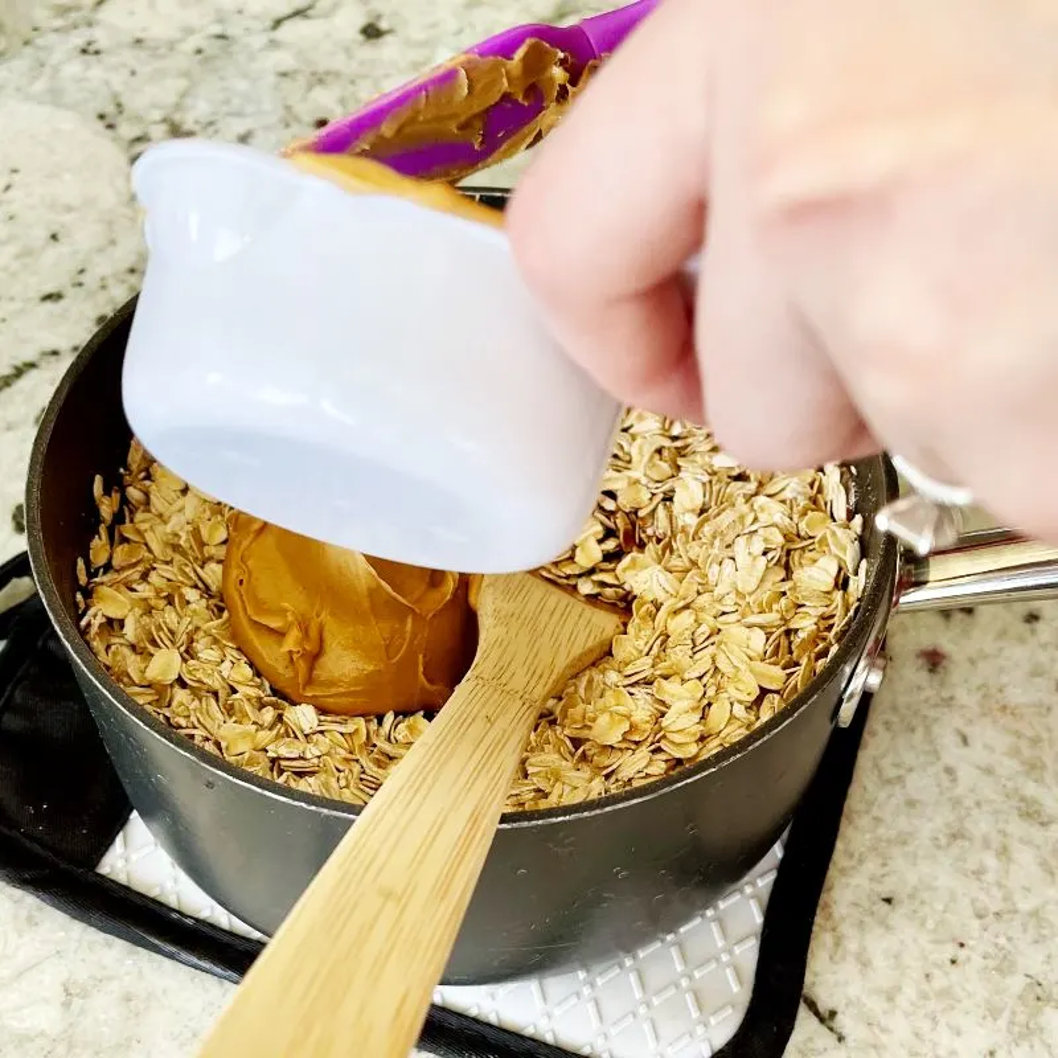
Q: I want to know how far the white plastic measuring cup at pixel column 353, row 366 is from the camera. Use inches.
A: 11 in.
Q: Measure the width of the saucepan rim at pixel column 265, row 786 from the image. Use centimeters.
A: 17 cm.
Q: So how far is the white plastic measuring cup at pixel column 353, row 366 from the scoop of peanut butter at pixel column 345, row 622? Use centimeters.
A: 17 cm.
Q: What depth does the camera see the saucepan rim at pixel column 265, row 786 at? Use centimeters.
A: 35 cm.
